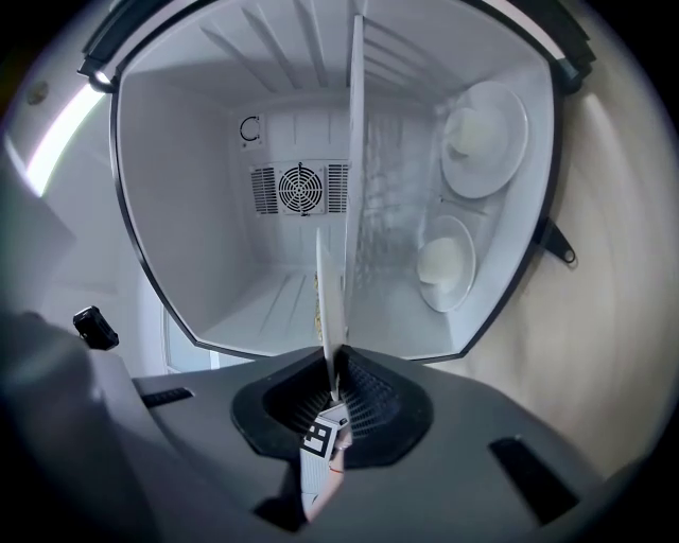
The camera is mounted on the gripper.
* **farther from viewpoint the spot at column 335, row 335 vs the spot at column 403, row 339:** The spot at column 403, row 339
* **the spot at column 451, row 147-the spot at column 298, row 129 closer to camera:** The spot at column 451, row 147
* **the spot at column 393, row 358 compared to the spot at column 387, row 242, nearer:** The spot at column 393, row 358
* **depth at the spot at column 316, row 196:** 27.8 cm
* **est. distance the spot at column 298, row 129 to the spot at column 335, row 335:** 31.6 cm
